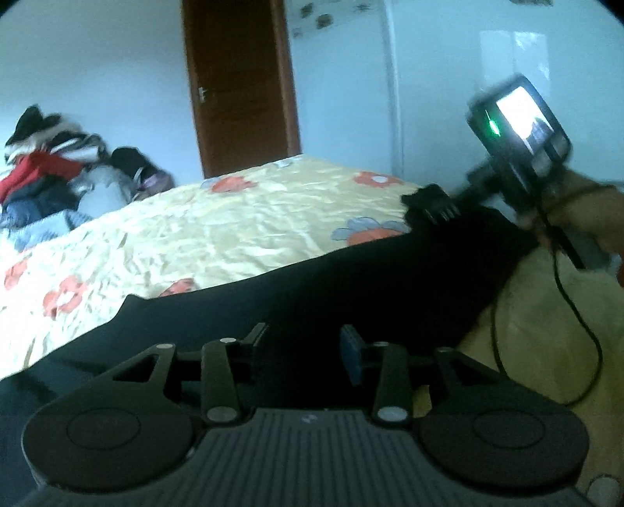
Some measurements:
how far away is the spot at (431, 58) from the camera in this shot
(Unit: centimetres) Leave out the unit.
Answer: 61.0
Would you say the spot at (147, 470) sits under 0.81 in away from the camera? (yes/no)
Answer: no
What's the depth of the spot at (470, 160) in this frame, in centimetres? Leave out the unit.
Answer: 65.6
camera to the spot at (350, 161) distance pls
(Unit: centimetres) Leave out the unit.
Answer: 115.6
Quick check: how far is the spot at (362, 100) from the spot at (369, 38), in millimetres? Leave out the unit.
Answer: 247
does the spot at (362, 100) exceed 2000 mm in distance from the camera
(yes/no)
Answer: no
